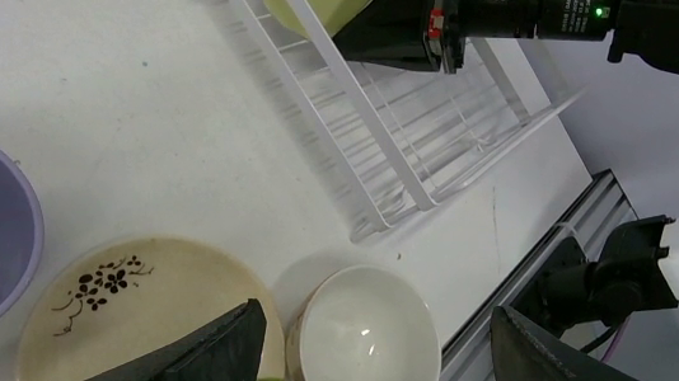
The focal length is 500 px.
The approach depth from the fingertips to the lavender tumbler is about 62 mm.
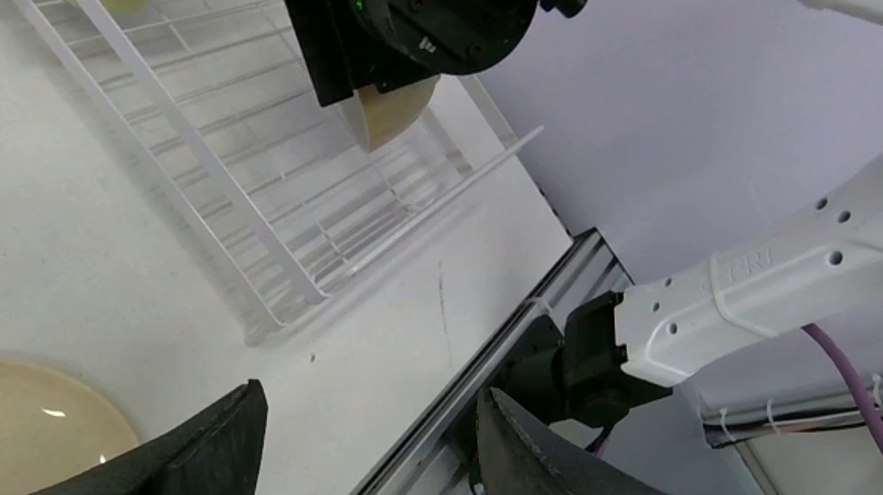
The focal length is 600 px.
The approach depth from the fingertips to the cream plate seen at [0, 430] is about 72 mm.
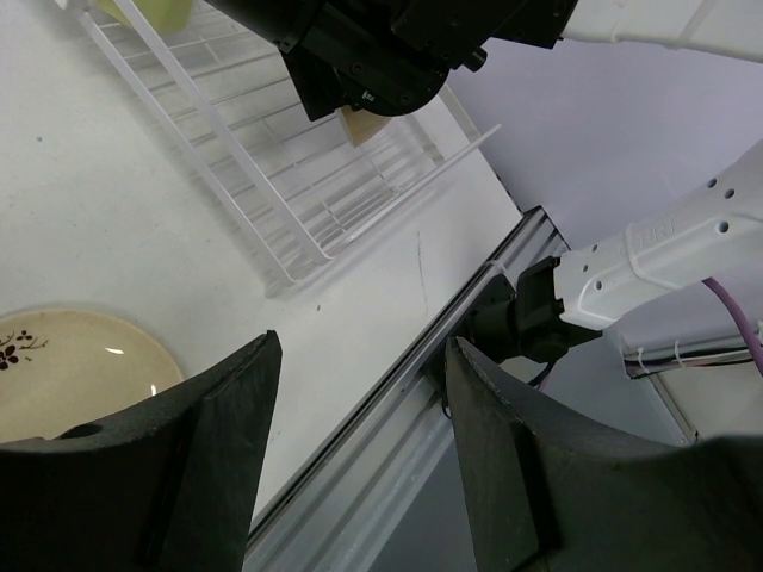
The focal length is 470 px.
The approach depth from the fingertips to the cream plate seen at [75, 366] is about 72 mm.
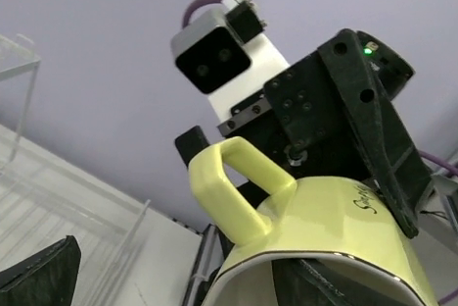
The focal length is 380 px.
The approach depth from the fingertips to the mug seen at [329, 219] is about 6 mm.
